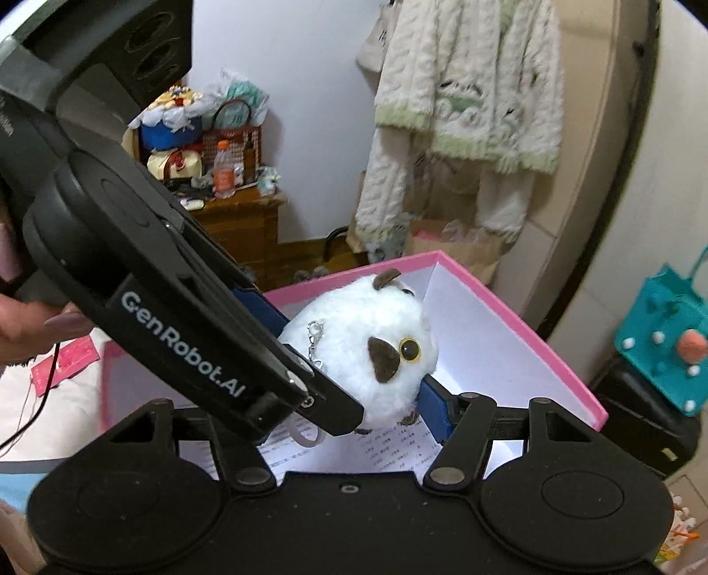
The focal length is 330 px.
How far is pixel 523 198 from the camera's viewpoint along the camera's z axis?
0.907m

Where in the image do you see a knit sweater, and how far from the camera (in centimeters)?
[469,106], 62.4 centimeters

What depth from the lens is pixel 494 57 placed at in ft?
1.824

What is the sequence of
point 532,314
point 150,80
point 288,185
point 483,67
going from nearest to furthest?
point 150,80 → point 483,67 → point 532,314 → point 288,185

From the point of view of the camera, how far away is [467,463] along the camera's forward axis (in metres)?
0.064

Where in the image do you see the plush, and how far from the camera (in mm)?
[371, 349], 141 mm

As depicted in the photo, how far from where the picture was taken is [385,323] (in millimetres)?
148

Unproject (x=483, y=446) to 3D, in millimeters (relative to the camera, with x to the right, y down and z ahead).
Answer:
(33, 35, 72)

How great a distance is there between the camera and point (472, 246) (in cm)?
93.3

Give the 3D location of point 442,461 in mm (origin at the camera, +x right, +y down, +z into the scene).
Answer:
(21, 35, 66)

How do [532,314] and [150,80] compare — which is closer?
[150,80]

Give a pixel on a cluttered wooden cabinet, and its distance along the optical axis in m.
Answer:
(239,221), 0.917 m

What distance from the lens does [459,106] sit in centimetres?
62.6

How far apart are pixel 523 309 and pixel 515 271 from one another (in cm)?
14.1

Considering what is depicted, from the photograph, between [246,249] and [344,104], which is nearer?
[246,249]

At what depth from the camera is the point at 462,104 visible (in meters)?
0.622

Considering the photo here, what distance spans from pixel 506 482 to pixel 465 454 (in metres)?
0.015

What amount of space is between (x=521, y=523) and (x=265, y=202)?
965mm

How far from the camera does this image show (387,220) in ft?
2.835

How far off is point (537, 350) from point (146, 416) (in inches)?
9.13

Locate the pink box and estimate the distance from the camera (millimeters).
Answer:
[522,327], 219 millimeters
